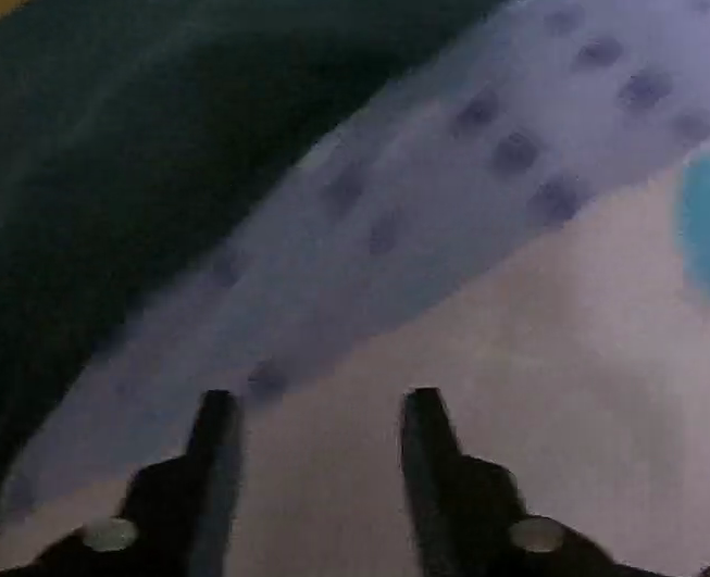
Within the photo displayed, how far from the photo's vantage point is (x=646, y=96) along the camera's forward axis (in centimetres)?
17.2

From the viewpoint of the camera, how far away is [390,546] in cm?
14.3

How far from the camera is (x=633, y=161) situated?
165mm

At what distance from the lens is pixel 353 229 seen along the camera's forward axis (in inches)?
7.23

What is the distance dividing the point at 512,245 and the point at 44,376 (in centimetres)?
14.8

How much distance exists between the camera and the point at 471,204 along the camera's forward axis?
0.17 metres

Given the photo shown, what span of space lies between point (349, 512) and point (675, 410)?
0.08 m

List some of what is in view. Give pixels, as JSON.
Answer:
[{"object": "garment", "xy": [192, 29]}]

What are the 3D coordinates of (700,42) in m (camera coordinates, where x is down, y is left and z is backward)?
(-0.072, -0.107, -0.175)

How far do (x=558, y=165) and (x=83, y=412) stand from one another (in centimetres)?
15.6

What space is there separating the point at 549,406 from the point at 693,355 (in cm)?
3.6

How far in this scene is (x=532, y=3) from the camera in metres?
0.20

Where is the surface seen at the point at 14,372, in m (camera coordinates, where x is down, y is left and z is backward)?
(0.029, 0.109, -0.195)

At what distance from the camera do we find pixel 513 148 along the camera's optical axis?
0.581ft

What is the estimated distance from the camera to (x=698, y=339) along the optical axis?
14.2 cm
